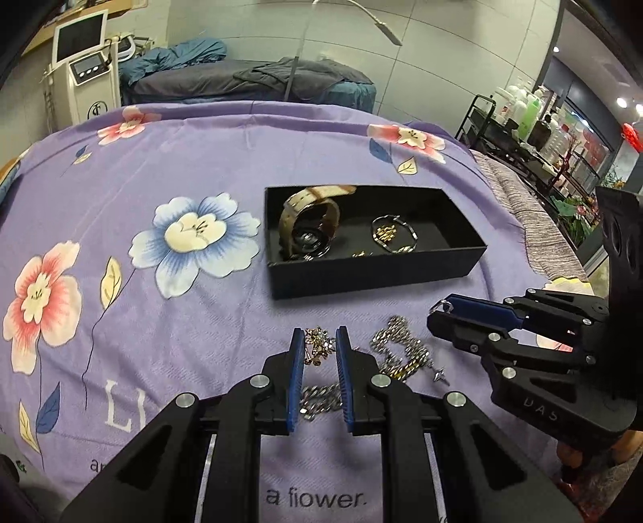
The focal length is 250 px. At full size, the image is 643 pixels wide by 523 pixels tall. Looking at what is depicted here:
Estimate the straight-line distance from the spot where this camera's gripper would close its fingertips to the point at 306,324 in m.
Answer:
0.047

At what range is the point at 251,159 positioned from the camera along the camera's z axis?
30.8 cm

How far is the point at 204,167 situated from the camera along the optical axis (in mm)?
288

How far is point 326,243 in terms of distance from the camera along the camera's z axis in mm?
220

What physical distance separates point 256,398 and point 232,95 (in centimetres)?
103.9

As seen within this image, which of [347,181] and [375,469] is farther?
[347,181]

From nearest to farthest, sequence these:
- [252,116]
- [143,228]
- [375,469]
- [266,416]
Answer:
[266,416] < [375,469] < [143,228] < [252,116]

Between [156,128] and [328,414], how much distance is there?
21.52 inches

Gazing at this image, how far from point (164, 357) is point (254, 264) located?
0.351 ft

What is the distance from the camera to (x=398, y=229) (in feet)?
0.828

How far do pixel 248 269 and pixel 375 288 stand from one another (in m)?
0.107

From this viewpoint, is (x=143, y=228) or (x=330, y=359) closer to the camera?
(x=330, y=359)

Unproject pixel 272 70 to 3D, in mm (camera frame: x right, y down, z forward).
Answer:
(-175, -727, 658)

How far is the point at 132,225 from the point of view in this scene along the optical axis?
0.683 feet

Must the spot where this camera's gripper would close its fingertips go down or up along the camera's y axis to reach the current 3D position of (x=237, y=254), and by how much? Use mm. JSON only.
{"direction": "up", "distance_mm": 50}

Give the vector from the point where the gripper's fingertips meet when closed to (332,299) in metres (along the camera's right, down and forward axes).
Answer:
(0.009, -0.013, 0.061)

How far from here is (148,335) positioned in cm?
14.5

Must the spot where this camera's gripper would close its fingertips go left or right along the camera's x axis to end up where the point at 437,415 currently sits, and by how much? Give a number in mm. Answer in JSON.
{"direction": "right", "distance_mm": 38}

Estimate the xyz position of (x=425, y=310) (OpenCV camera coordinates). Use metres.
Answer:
(0.088, 0.032, 0.193)

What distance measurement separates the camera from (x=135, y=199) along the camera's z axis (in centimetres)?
23.2

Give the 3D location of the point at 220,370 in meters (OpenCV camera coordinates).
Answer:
(-0.066, 0.064, 0.143)

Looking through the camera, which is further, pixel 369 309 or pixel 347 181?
pixel 347 181

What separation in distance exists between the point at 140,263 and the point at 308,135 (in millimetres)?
326

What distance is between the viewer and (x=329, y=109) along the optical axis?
0.428 metres

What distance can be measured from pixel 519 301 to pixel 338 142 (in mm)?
350

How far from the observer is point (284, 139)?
1.163ft

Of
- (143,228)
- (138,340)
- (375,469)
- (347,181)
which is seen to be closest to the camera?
(375,469)
